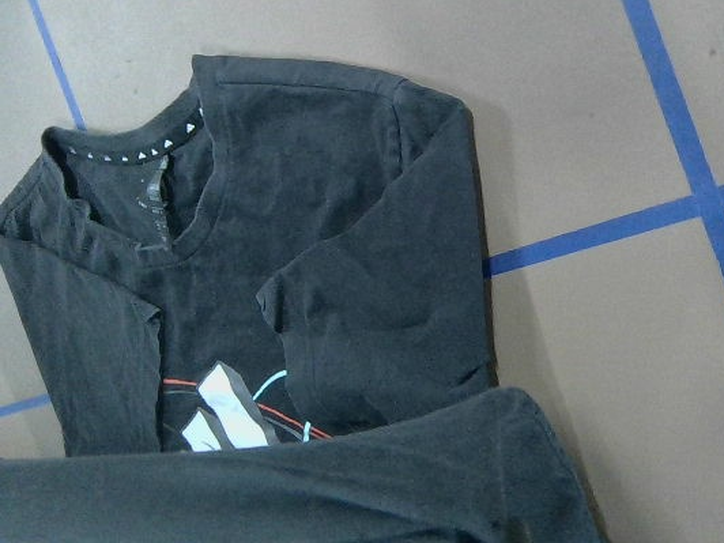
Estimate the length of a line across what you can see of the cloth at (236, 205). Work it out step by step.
Actual span ≈ 22.6 cm
Endpoints: (224, 58), (253, 399)
Apparent span = sqrt((253 - 224)^2 + (399 - 58)^2) = 342 px
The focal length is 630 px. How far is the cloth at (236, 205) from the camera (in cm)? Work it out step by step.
Distance from the camera = focal length * actual span / apparent span = 630 * 22.6 / 342 = 41.6 cm
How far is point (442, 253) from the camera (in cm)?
32.8
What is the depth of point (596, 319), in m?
0.298
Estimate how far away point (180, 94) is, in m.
0.412
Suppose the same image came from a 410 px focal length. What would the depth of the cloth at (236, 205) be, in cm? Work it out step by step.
Distance from the camera = focal length * actual span / apparent span = 410 * 22.6 / 342 = 27.1 cm
